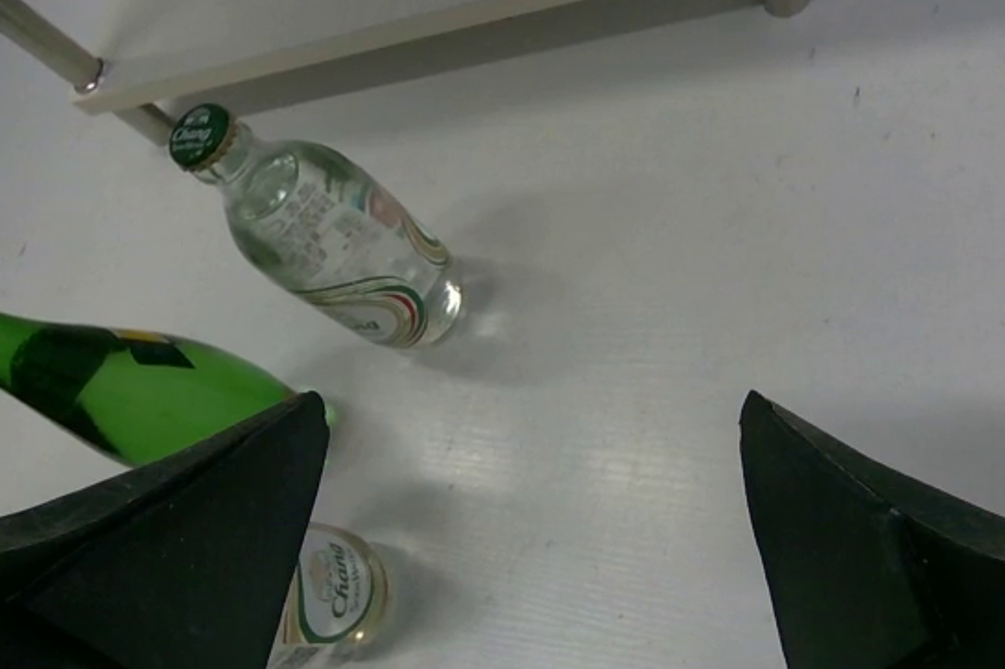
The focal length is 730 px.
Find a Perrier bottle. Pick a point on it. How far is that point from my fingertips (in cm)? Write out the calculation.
Where the fingertips would meet: pixel (529, 416), depth ≈ 14.9 cm
Perrier bottle: pixel (141, 395), depth ≈ 29.9 cm
Forward = object depth - fingertip depth = 29.9 - 14.9 = 15.0 cm
Right of the fingertips ≈ -16.7 cm
Down from the fingertips ≈ 1.0 cm
Straight-line distance = sqrt(forward^2 + right^2 + down^2) = sqrt(15.0^2 + (-16.7)^2 + 1.0^2) = 22.5 cm
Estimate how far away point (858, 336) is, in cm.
32.0
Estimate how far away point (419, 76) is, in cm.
47.9
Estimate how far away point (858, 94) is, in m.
0.36
